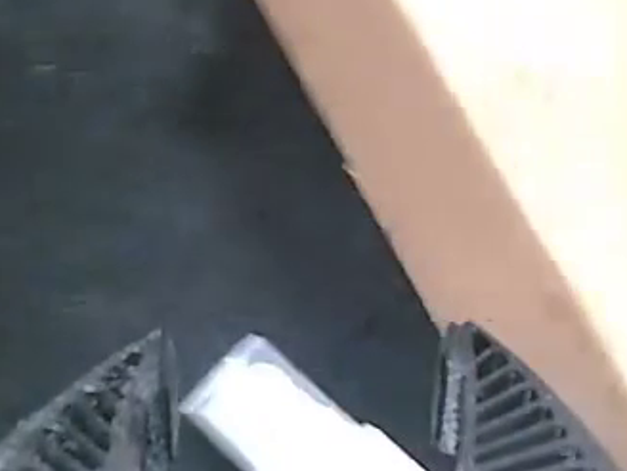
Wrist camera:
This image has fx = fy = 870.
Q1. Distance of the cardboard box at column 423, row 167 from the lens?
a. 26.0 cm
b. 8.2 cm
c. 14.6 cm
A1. c

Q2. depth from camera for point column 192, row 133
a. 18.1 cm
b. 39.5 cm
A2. a

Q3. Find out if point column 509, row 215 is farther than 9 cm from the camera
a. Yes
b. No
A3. a

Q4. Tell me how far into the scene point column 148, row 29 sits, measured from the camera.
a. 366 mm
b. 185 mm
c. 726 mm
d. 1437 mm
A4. b

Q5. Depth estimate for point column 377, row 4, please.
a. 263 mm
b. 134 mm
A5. b

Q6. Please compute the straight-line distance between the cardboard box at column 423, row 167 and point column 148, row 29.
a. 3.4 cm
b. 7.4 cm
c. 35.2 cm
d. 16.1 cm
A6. b

